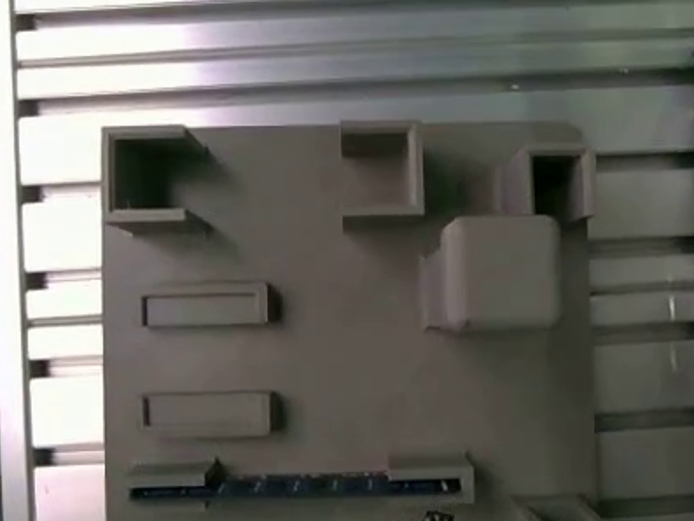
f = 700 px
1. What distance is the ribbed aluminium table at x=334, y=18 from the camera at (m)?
around 0.322 meters
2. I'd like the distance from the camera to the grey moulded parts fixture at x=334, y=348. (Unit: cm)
around 30.4 centimeters
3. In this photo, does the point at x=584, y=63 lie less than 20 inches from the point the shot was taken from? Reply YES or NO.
YES
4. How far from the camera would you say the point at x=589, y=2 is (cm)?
around 32.2 centimeters
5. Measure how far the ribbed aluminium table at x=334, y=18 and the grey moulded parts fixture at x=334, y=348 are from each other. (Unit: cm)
around 15.1 centimeters
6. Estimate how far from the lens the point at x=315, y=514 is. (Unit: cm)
around 30.0 centimeters
